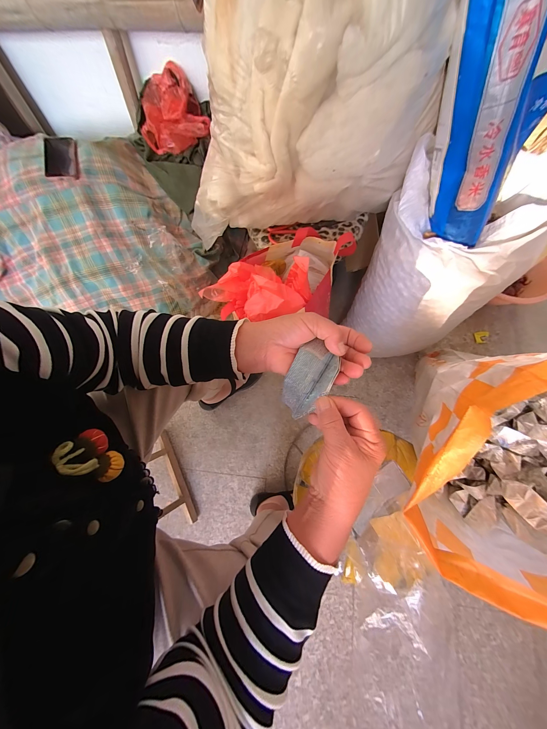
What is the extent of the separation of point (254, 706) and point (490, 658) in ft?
3.149

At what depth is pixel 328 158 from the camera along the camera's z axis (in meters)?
0.364

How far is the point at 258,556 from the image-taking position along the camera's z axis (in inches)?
10.49

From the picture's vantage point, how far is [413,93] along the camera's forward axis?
1.040ft

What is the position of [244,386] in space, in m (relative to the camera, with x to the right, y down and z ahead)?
(-0.104, 0.079, 0.837)

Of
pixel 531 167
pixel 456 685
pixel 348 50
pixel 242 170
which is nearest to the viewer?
pixel 348 50

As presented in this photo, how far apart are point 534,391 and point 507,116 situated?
0.393 metres

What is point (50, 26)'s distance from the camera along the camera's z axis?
593 mm

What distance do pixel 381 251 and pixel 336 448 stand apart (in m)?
0.523

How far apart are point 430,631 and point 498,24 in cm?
125.6

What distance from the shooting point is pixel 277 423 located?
2.648 feet

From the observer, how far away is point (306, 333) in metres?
0.262

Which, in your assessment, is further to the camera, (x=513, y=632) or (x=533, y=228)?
(x=513, y=632)

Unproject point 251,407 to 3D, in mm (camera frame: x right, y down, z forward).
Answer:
(-79, 152, 823)

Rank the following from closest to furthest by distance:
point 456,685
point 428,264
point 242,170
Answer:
point 242,170, point 428,264, point 456,685

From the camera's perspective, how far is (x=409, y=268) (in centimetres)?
49.4

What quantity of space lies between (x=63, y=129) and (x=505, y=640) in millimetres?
2229

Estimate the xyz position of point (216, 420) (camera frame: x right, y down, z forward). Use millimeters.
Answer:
(-200, 196, 812)

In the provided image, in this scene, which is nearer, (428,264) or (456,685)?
(428,264)

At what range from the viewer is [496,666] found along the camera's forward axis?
661mm

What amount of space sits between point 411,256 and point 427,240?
42mm

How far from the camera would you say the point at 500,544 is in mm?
407
